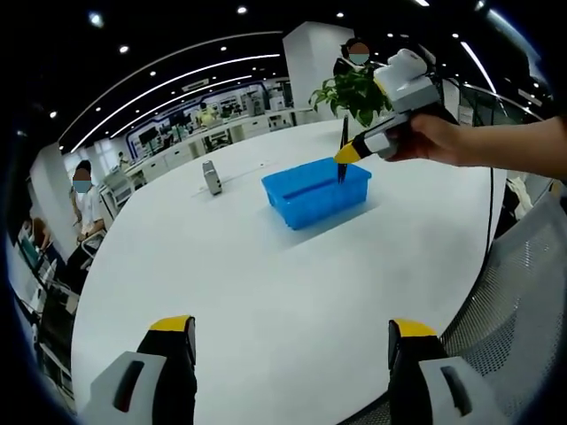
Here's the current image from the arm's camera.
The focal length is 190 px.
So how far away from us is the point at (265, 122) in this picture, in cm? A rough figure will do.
234
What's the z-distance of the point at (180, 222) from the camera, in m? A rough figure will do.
0.38
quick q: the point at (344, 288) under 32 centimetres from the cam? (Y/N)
Y
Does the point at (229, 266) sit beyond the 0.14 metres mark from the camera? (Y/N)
Y
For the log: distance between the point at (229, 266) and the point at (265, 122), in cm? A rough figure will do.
264
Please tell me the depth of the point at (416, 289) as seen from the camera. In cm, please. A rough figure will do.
18
